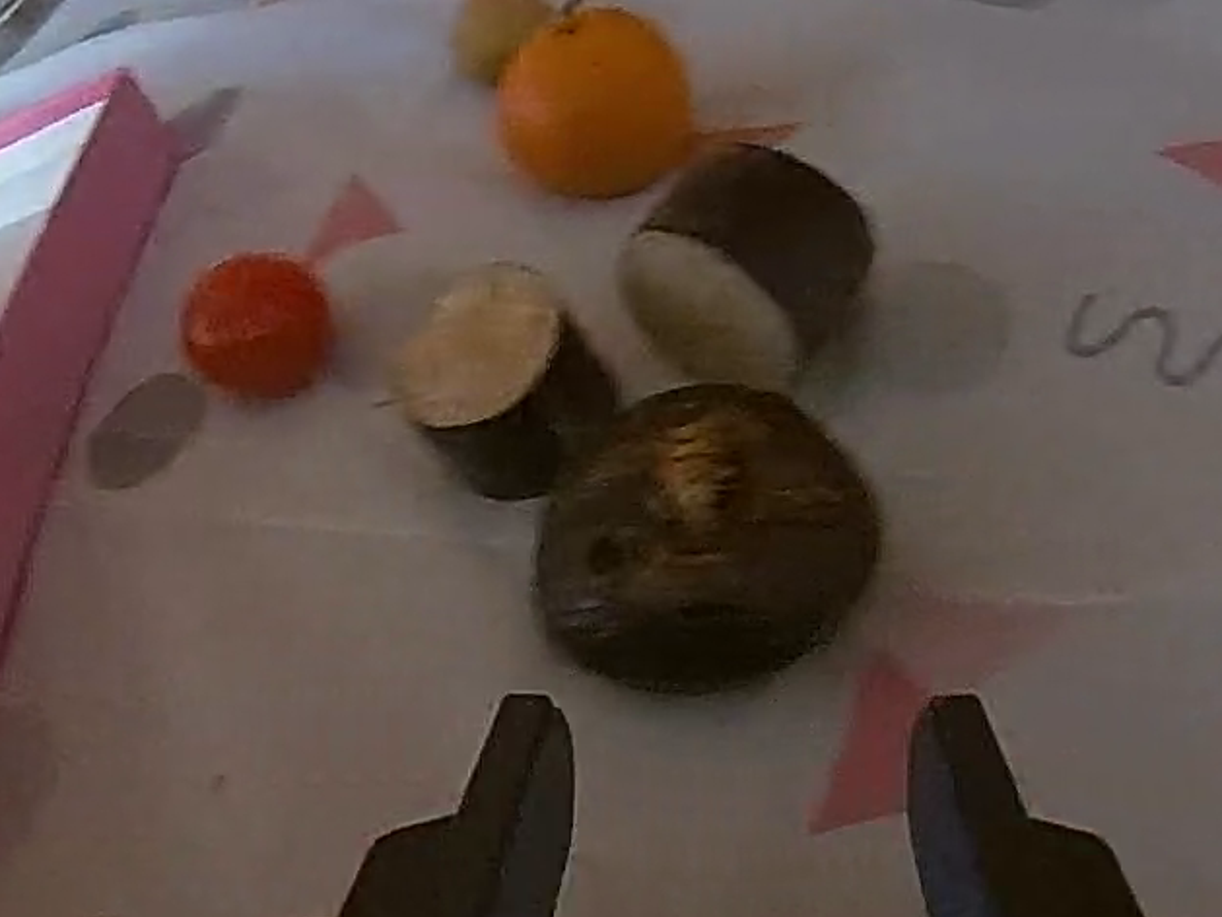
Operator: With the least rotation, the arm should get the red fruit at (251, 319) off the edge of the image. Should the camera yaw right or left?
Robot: Right
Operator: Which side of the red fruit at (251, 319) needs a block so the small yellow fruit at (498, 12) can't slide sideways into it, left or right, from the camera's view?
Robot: Right
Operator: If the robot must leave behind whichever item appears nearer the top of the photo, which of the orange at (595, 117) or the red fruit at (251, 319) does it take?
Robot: The red fruit
